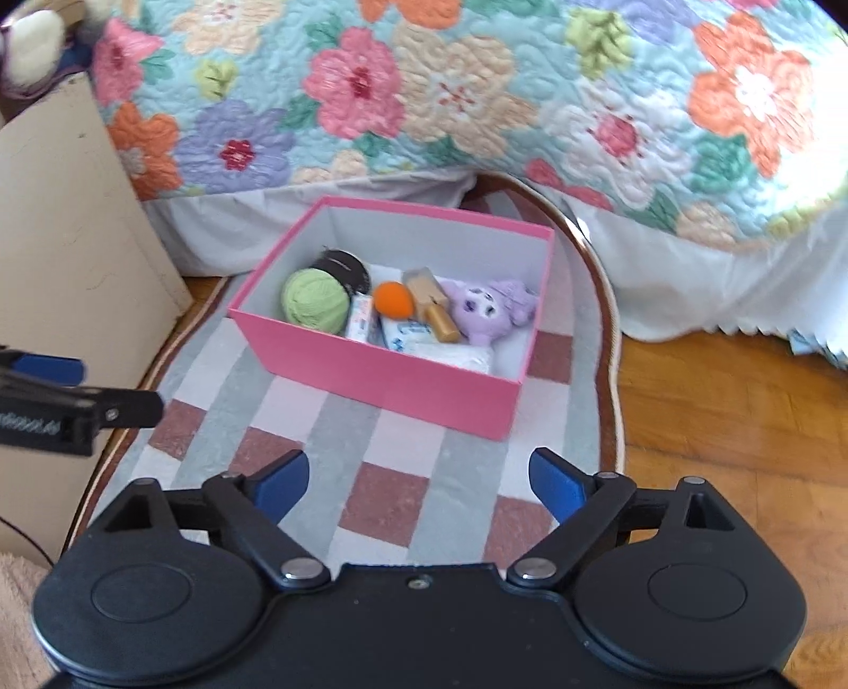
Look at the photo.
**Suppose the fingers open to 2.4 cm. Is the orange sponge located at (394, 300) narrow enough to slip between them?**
no

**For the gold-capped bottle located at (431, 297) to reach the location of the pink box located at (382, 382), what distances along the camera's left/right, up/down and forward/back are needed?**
left: 4.6 cm; down: 8.7 cm; back: 6.4 cm

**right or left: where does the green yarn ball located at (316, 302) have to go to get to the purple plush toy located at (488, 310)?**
right

